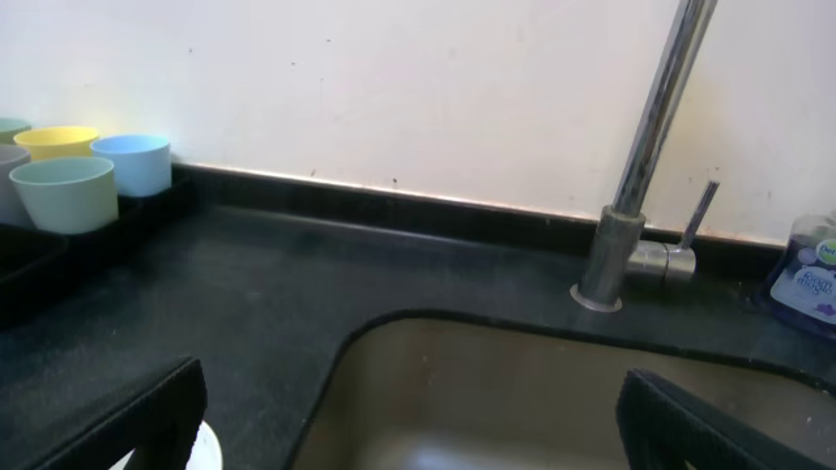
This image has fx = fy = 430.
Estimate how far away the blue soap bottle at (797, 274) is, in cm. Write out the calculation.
Actual span ≈ 10.5 cm
Edge pixels: (797, 219), (797, 327)
Span in the image = 327 − 219 = 108 px
Depth = focal length × actual span ÷ span in the image = 430 × 10.5 ÷ 108 = 41.8 cm
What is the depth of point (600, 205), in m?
0.47
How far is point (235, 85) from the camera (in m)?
0.47
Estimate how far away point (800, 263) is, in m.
0.40
